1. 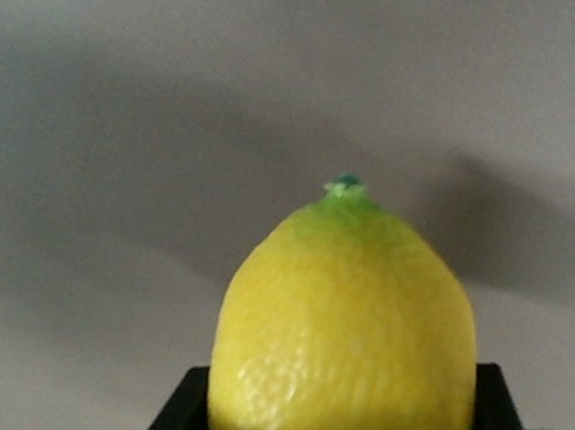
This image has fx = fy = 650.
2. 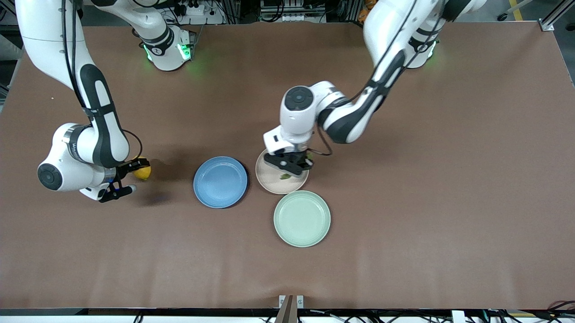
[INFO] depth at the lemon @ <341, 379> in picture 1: 11.4 centimetres
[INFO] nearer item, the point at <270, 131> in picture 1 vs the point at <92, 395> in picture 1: the point at <270, 131> in picture 1
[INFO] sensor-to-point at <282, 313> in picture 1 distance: 12.3 centimetres
